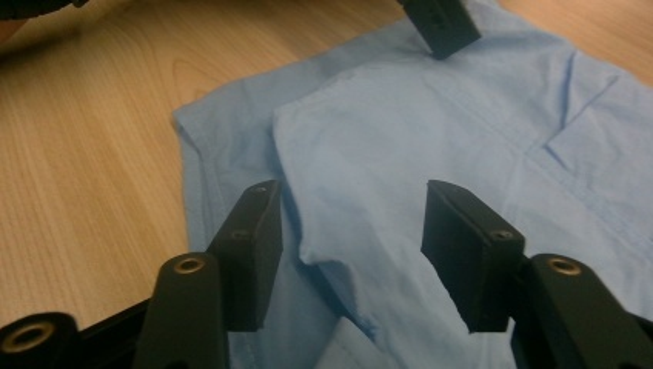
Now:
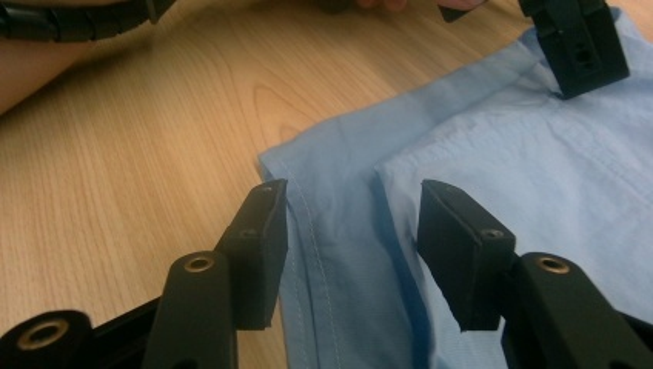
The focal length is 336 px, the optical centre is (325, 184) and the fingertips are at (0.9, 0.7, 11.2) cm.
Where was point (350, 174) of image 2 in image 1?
[250, 121]
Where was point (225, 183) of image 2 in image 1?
[144, 137]
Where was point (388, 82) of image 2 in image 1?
[293, 51]
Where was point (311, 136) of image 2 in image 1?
[218, 94]
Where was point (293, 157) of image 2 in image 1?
[203, 113]
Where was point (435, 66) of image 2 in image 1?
[334, 37]
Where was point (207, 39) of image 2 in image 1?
[132, 24]
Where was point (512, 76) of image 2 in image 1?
[398, 42]
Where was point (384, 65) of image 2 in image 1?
[291, 38]
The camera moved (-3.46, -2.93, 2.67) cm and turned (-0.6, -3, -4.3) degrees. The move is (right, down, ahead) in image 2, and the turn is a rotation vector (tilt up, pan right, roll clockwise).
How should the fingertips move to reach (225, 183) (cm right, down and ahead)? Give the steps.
Match in image 1: (144, 137)
Lens distortion: small
Without the rotation = (144, 137) rotated by (0.6, 3, 4.3) degrees = (170, 122)
Disparity in y = 122 - 183 = -61 px
Pixels from centre = 122 - 184 = -62 px
Depth = (focal length * move down - pixels from centre * move ahead) / disparity = (336 * (-2.93) - (-62) * 2.67) / (-61) = (-984.48 - (-165.54)) / (-61) = -818.94 / (-61) = 13.4 cm
Right of the camera = (x - centre x) * depth / focal length = (225 - 325) * 13.4 / 336 = -4.0 cm
Down from the camera = (y - centre y) * depth / focal length = (183 - 184) * 13.4 / 336 = 0.0 cm
From the fingertips = (right, down, depth) - fingertips = (-4.0, 0.0, 13.4) - (0.9, 0.7, 11.2) = (-4.9, -0.7, 2.2) cm
Would closing now pinch that exact spot? no
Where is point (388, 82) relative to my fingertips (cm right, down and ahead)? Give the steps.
Match in image 1: (293, 51)
Lens distortion: small
Without the rotation = (293, 51) rotated by (0.6, 3, 4.3) degrees = (321, 46)
Disparity in x = 321 - 388 = -67 px
Pixels from centre = 321 - 325 = -4 px
Depth = (focal length * move right - pixels from centre * move ahead) / disparity = (336 * (-3.46) - (-4) * 2.67) / (-67) = (-1162.56 - (-10.68)) / (-67) = -1151.88 / (-67) = 17.2 cm
Right of the camera = (x - centre x) * depth / focal length = (388 - 325) * 17.2 / 336 = 3.2 cm
Down from the camera = (y - centre y) * depth / focal length = (82 - 184) * 17.2 / 336 = -5.2 cm
From the fingertips = (right, down, depth) - fingertips = (3.2, -5.2, 17.2) - (0.9, 0.7, 11.2) = (2.3, -5.9, 6.0) cm
Would closing now pinch that exact spot? no
